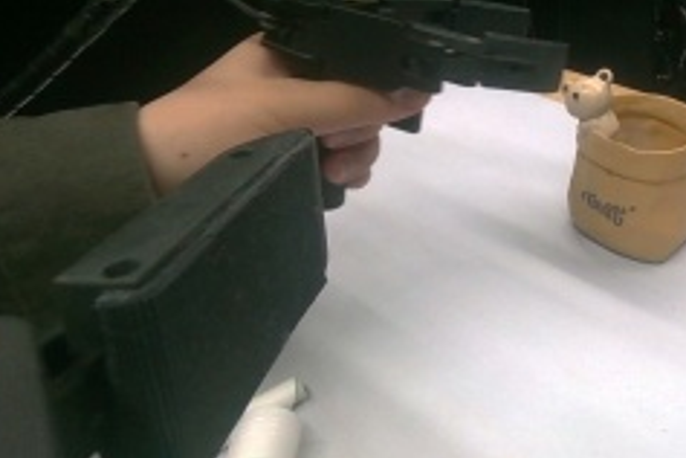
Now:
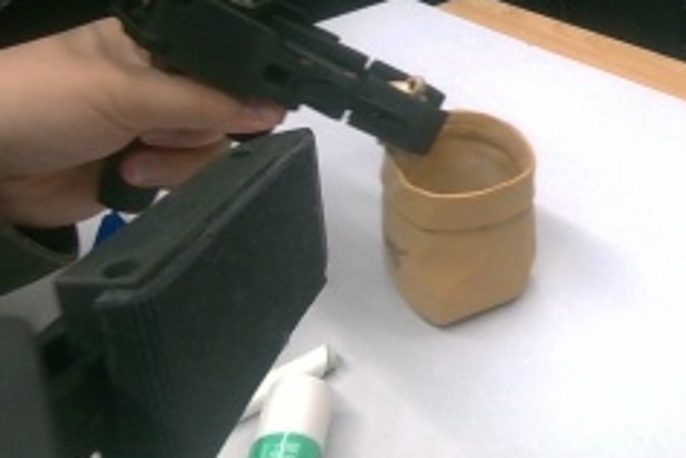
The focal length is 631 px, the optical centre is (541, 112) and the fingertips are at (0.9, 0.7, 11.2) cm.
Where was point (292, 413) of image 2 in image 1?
[259, 441]
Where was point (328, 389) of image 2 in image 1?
[297, 419]
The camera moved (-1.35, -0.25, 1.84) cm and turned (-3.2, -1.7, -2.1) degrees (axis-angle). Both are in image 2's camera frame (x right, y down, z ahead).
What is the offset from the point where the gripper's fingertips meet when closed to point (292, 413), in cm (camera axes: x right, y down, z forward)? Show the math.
Same point in image 1: (259, 441)
Lens distortion: small
With the camera's turn undone = (259, 441) rotated by (3.2, 1.7, 2.1) degrees = (277, 384)
Disparity in y = 384 - 413 = -29 px
Pixels from centre = 384 - 112 = 272 px
Depth = (focal length * move down - pixels from centre * move ahead) / disparity = (631 * (-0.25) - 272 * 1.84) / (-29) = (-157.75 - 500.48) / (-29) = -658.23 / (-29) = 22.7 cm
Right of the camera = (x - centre x) * depth / focal length = (292 - 541) * 22.7 / 631 = -9.0 cm
Down from the camera = (y - centre y) * depth / focal length = (413 - 112) * 22.7 / 631 = 10.8 cm
From the fingertips = (right, down, depth) - fingertips = (-9.0, 10.8, 22.7) - (0.9, 0.7, 11.2) = (-9.9, 10.1, 11.5) cm
Would the fingertips close on that exact spot? no
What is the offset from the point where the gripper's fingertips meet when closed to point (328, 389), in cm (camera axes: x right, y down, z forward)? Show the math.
Same point in image 1: (297, 419)
Lens distortion: small
With the camera's turn undone = (297, 419) rotated by (3.2, 1.7, 2.1) degrees = (314, 365)
Disparity in y = 365 - 389 = -24 px
Pixels from centre = 365 - 112 = 253 px
Depth = (focal length * move down - pixels from centre * move ahead) / disparity = (631 * (-0.25) - 253 * 1.84) / (-24) = (-157.75 - 465.52) / (-24) = -623.27 / (-24) = 26.0 cm
Right of the camera ≈ -8.9 cm
Down from the camera ≈ 11.5 cm
From the fingertips = (right, down, depth) - fingertips = (-8.9, 11.5, 26.0) - (0.9, 0.7, 11.2) = (-9.8, 10.8, 14.8) cm
Would the fingertips close on that exact spot? no
